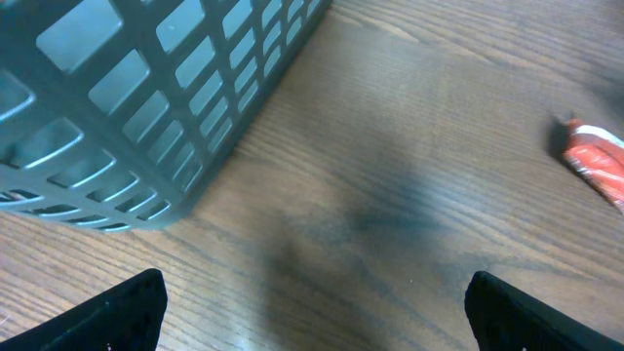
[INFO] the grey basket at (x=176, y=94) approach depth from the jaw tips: 7.2 centimetres
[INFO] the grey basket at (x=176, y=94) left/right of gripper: left
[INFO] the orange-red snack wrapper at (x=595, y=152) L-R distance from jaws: right 21.5 centimetres
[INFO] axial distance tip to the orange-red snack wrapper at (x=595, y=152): 15.2 centimetres
